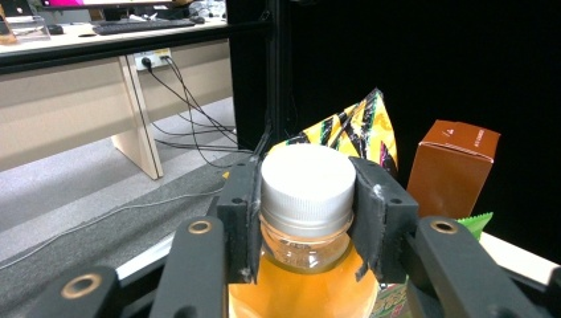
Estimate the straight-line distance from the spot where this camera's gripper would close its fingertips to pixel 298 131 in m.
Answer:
1.32

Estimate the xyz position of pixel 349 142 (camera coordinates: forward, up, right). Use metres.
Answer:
(0.260, 0.015, 0.063)

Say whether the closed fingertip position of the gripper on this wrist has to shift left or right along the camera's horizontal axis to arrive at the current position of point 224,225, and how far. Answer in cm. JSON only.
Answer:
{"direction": "left", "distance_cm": 2.3}

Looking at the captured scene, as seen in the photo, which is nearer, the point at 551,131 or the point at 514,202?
the point at 551,131

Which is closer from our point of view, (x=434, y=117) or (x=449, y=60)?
(x=449, y=60)

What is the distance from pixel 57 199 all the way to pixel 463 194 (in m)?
1.76

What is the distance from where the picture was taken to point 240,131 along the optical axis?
4.675 feet

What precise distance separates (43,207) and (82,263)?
47.7 centimetres

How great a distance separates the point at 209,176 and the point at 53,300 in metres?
1.59

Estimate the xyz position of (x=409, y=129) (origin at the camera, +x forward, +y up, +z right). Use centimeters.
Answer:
(102.6, 10.8, 46.3)

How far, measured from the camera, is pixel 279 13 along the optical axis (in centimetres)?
110.2

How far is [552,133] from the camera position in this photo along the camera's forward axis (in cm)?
76.2

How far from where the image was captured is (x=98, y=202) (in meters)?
1.42

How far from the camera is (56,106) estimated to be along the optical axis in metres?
1.12

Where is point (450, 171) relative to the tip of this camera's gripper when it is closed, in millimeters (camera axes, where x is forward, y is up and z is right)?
(100, -2, 118)

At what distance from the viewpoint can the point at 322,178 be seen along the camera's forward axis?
0.07 m

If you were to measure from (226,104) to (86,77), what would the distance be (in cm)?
103.3

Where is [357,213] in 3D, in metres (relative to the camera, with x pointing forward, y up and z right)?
(0.082, -0.015, 0.022)

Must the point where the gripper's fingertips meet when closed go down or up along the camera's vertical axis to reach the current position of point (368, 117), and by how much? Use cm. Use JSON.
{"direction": "up", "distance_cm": 4.6}

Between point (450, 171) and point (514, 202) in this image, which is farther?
point (514, 202)

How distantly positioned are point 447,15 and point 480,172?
832 mm

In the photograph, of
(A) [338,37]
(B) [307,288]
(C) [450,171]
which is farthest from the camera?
(A) [338,37]

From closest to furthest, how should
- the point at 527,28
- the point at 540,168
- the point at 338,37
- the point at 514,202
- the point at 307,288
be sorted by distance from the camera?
the point at 307,288, the point at 527,28, the point at 540,168, the point at 514,202, the point at 338,37

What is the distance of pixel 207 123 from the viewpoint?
2051mm

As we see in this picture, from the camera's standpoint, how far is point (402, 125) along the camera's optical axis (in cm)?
103.6

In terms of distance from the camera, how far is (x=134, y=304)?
2.40 inches

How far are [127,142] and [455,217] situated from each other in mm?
1740
